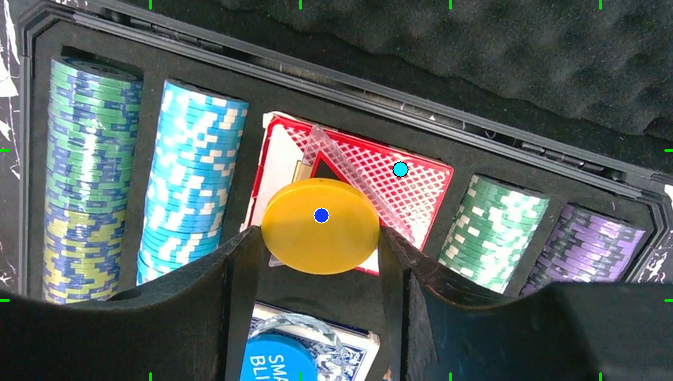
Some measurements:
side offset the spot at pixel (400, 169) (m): 0.038 right
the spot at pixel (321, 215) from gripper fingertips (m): 0.011
